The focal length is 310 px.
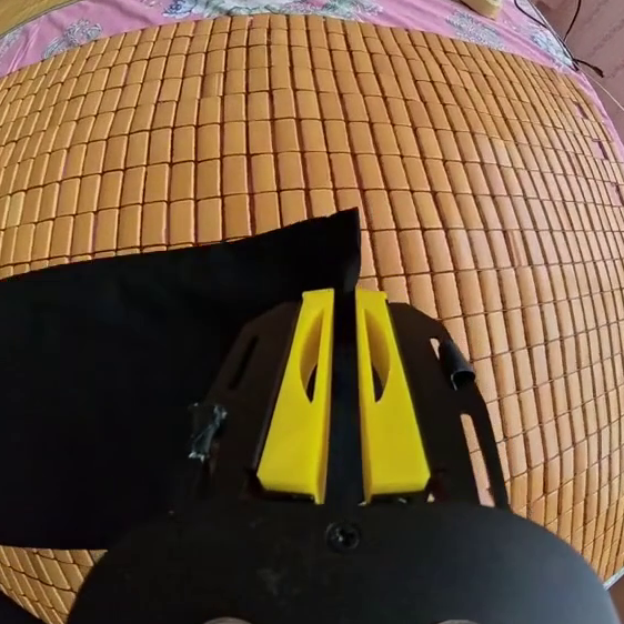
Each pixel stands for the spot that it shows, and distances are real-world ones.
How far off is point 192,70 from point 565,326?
0.388 m

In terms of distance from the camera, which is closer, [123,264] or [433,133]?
[123,264]

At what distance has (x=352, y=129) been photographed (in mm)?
212

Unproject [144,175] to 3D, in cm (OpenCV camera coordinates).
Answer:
(-12.1, -9.4, 19.3)

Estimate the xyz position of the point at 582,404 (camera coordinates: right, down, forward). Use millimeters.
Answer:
(229, 85, 196)

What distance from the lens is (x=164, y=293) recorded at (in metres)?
0.180

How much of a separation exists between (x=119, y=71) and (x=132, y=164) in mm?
123

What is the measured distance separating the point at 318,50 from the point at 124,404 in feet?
1.048

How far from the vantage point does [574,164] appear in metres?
0.234

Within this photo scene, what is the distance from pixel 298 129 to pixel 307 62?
0.267ft

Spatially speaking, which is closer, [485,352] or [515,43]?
[485,352]

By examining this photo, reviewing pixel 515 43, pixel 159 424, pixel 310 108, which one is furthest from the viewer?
pixel 515 43

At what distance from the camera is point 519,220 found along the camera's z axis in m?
0.214

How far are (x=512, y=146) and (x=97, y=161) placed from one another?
36.0cm

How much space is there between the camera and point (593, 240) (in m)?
0.222

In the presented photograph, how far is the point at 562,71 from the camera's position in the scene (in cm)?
26.6

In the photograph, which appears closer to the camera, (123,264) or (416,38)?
(123,264)

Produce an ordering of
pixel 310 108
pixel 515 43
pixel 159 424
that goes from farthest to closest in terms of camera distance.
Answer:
pixel 515 43 → pixel 310 108 → pixel 159 424

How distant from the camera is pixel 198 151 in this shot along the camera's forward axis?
0.652 feet

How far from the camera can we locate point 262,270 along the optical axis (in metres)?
0.185

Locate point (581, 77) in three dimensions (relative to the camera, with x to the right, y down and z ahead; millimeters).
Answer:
(403, -358, 270)

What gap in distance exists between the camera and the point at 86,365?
0.167 meters

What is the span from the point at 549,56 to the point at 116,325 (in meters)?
0.607
